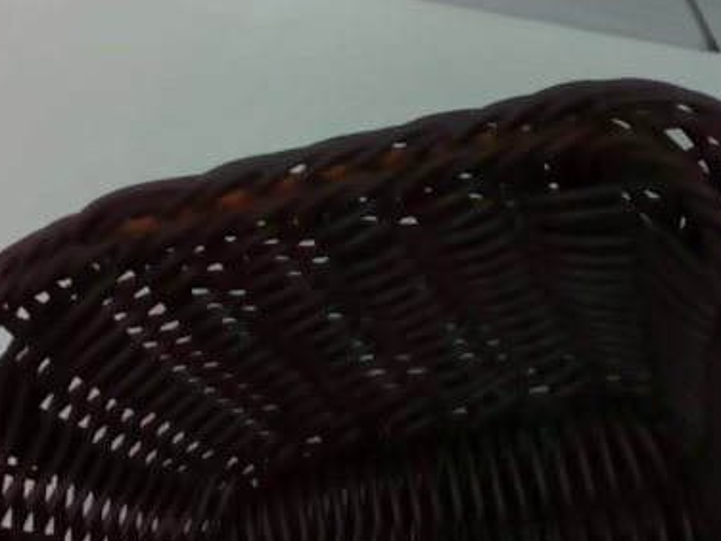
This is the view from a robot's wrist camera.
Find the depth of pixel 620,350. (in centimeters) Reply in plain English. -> Pixel 620,350 sits 28.8 centimetres from the camera.
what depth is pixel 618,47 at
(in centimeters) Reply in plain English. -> The z-distance from the camera to pixel 618,47 is 34.3 centimetres.
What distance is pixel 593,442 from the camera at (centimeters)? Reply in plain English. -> From where the picture was taken, pixel 593,442 is about 30.4 centimetres away.
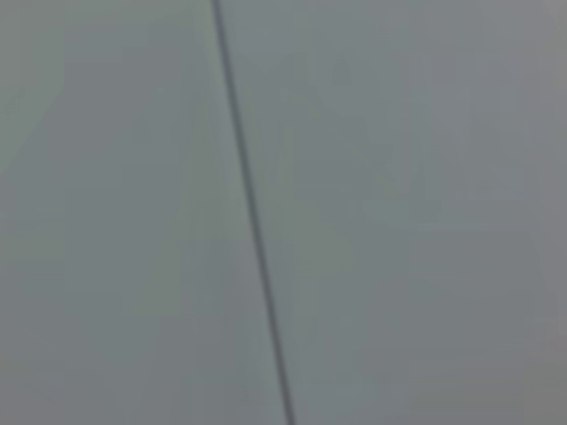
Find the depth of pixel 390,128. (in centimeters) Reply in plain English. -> Pixel 390,128 sits 46.6 centimetres from the camera.
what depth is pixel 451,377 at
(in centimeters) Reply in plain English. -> The z-distance from the camera to pixel 451,377 is 42.1 centimetres.
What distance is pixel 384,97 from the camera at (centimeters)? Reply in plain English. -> From where the picture was taken, pixel 384,97 is about 47.0 centimetres away.
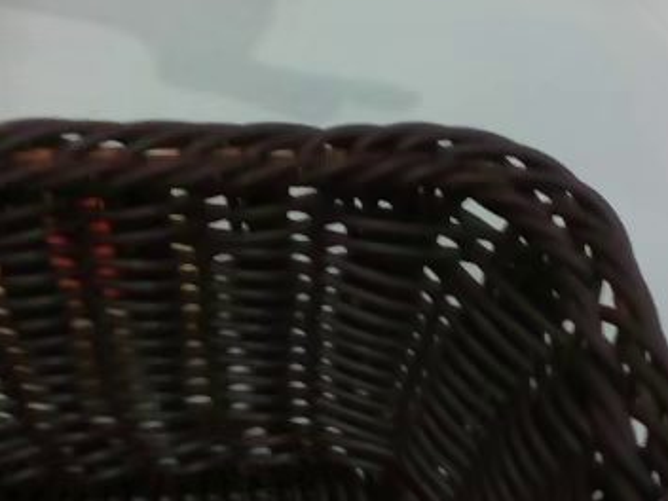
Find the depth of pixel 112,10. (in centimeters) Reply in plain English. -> Pixel 112,10 sits 42.5 centimetres from the camera.
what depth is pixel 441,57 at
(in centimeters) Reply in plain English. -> The z-distance from the camera to pixel 441,57 is 42.7 centimetres.
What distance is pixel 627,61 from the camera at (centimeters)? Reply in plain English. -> From where the picture was taken, pixel 627,61 is about 43.6 centimetres away.
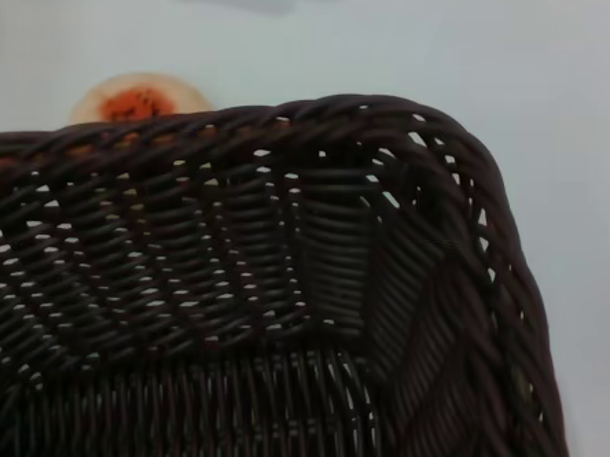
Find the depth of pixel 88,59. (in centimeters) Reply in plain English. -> Pixel 88,59 sits 40.8 centimetres from the camera.
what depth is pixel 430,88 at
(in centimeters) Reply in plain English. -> The z-distance from the camera to pixel 430,88 is 39.8 centimetres.
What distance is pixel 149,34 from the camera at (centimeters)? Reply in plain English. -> From where the picture was taken, pixel 149,34 is about 41.6 centimetres away.
